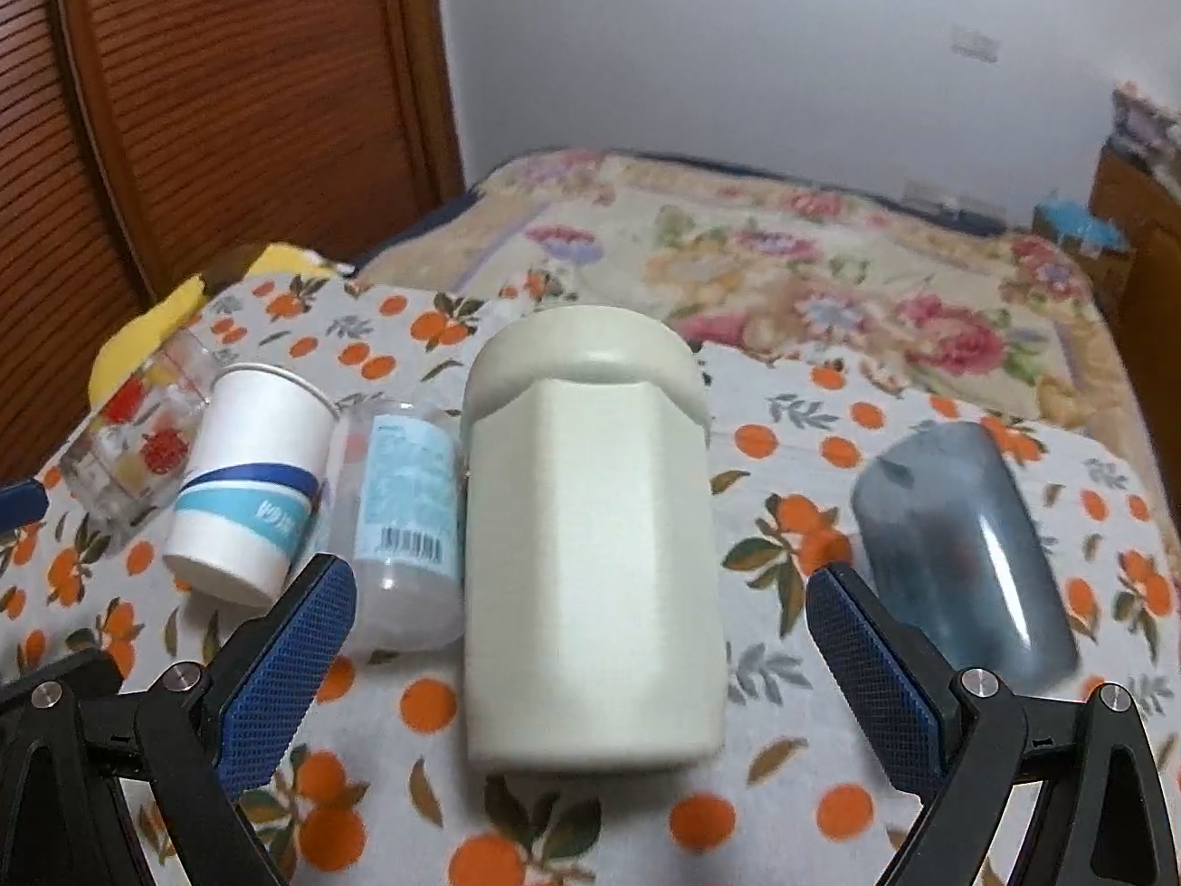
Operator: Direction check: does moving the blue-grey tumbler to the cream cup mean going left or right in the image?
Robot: left
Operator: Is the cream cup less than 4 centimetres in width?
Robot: No
